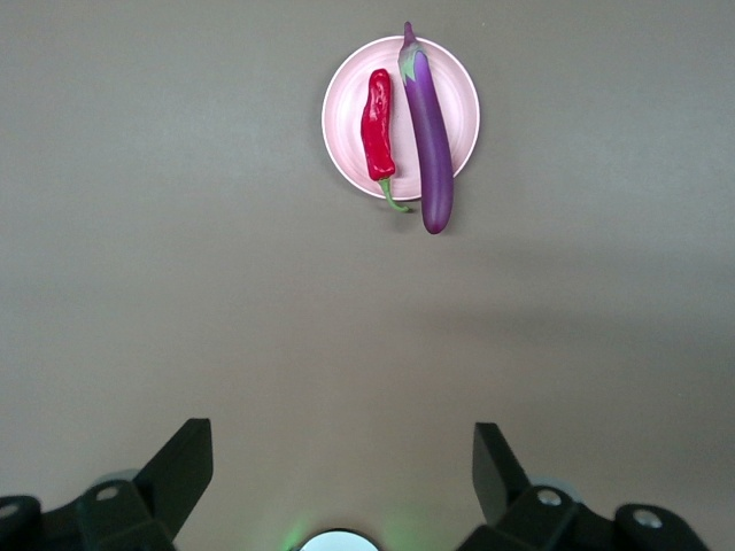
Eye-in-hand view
fingertip aim correction toward the eggplant (cm; positive means left and down) = (-8.0, -20.7)
